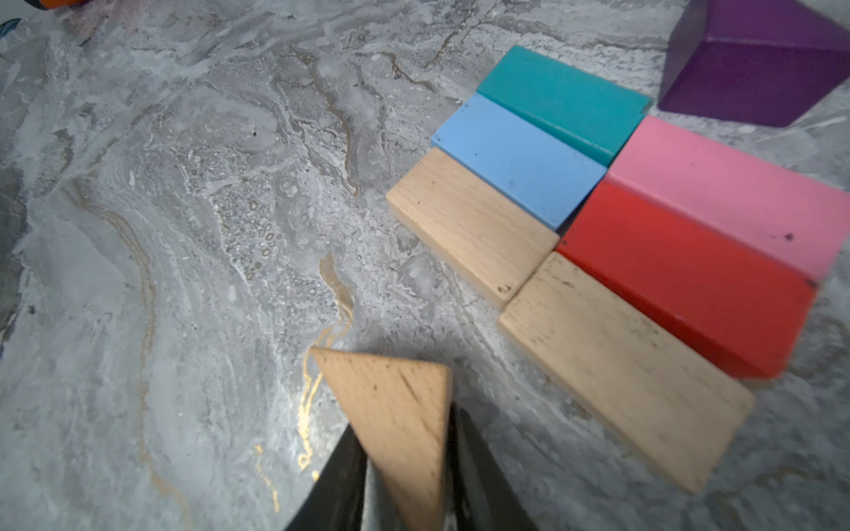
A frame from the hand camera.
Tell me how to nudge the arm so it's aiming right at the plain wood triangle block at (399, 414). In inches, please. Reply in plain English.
Go 0.1 in left and 0.7 in up.

